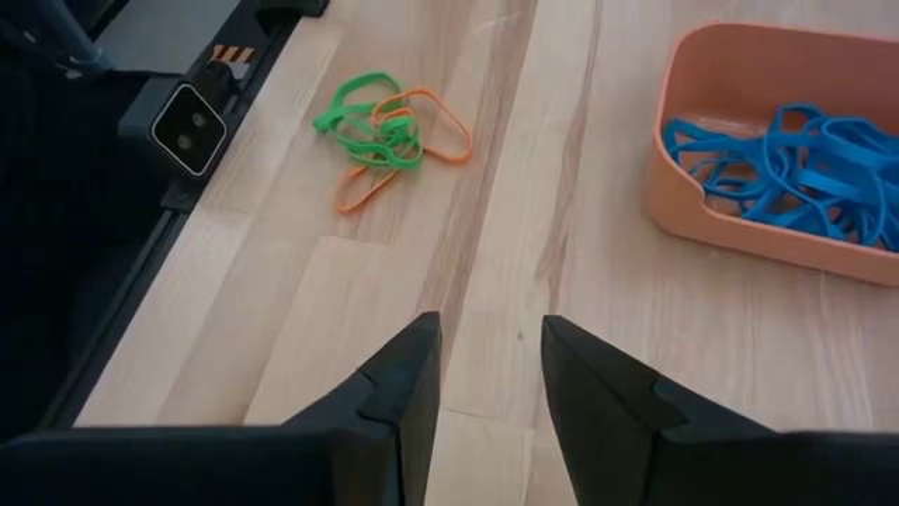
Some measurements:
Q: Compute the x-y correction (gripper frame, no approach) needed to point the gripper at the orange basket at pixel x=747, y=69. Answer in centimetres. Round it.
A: 15 cm right, 6 cm up.
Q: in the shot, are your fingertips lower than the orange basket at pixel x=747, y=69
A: Yes.
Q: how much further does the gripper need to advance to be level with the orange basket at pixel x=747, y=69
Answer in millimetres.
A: 161 mm.
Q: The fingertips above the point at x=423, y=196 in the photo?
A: No.
